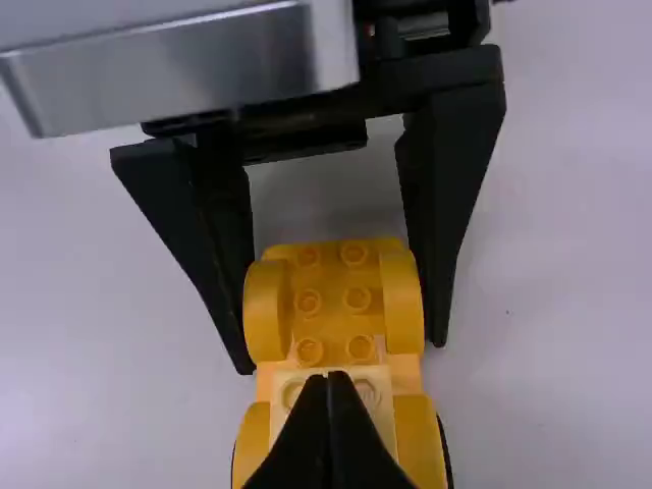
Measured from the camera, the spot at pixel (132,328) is 15.6 cm away.
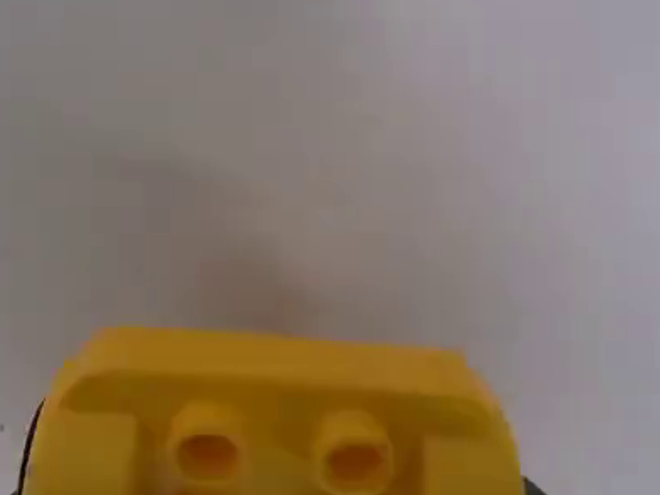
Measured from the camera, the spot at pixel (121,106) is 9.9 cm away.
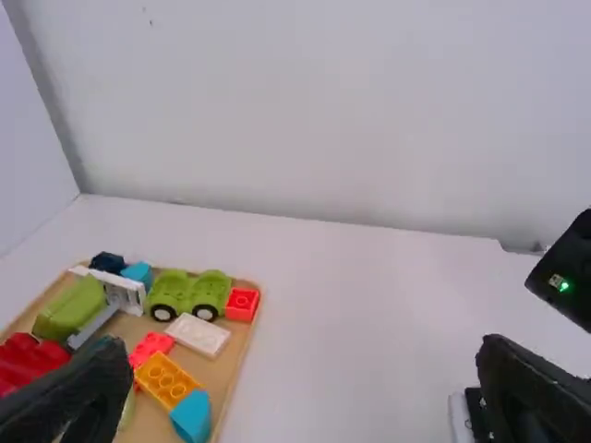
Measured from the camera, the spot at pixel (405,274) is 49.4 cm away.
